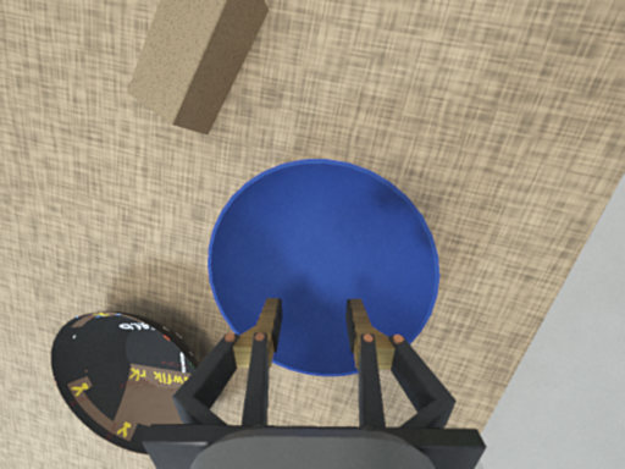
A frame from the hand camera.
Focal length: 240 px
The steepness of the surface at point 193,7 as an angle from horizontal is 0 degrees.
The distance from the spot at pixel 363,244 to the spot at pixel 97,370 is 35.1 cm.
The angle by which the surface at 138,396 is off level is 40 degrees.
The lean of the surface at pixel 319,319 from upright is 56 degrees.
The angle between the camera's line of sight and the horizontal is 74 degrees.
